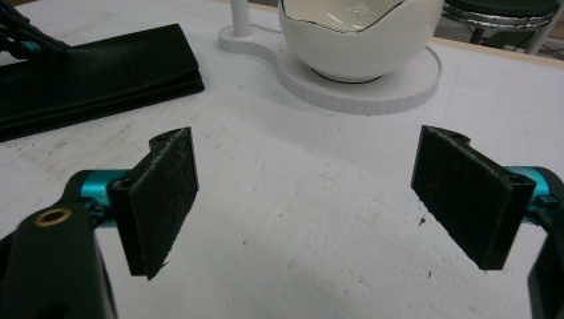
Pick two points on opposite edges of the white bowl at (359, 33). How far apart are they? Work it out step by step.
True size ≈ 11.2 cm
Edges: (286, 41), (427, 41)
Size in the image = 427 - 286 = 141 px
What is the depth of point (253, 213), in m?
0.181
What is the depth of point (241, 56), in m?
0.336
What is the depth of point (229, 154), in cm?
21.9
